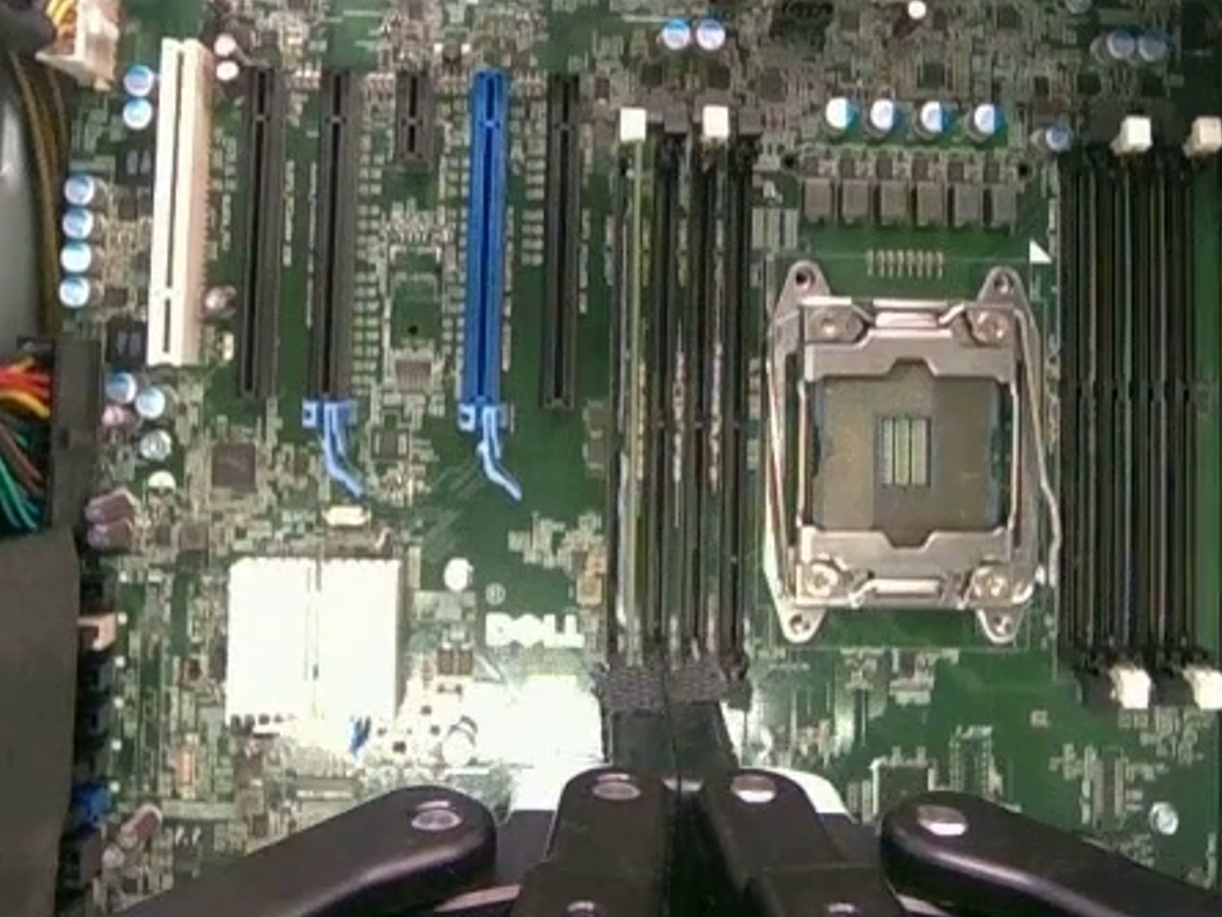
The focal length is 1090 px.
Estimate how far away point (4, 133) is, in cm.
28.1
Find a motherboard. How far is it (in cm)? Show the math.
Pixel: (589, 311)
Endpoints: (108, 410), (1214, 385)
Apparent size = √((1214 − 108)² + (410 − 385)²) = 1106 px
True size ≈ 30.5 cm
Distance from the camera = focal length × true size ÷ apparent size = 1090 × 30.5 ÷ 1106 = 30.1 cm
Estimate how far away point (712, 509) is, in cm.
29.7
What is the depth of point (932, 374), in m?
0.30
